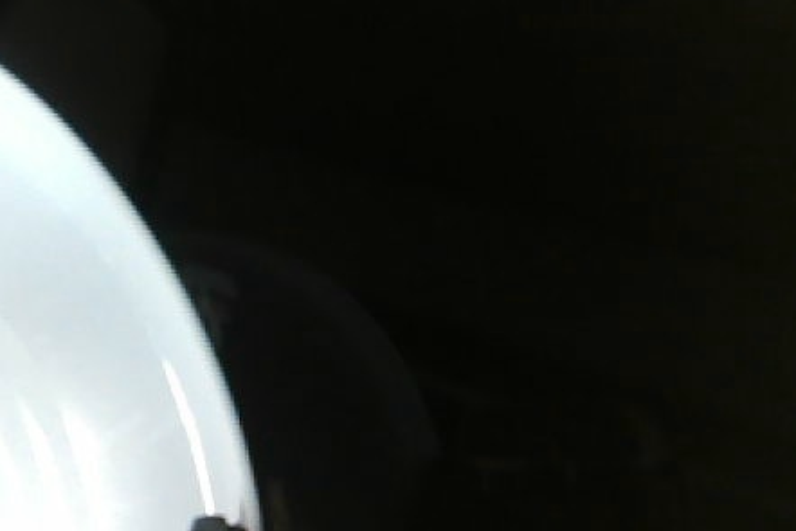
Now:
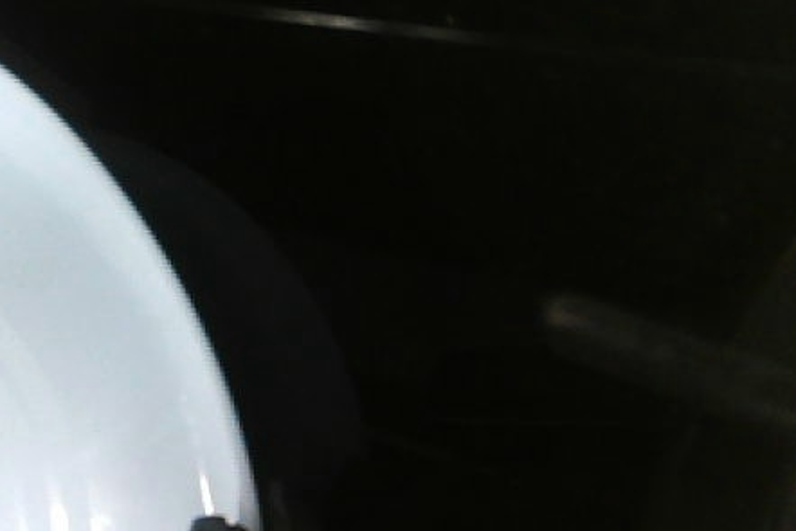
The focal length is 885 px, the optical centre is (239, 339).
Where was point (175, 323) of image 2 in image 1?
moved
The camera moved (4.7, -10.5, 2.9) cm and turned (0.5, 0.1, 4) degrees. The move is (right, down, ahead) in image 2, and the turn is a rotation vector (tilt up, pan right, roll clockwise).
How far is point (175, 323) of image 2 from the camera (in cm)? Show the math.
Same point in image 1: it moved, so can't triangulate
Depth ~ 12.8 cm
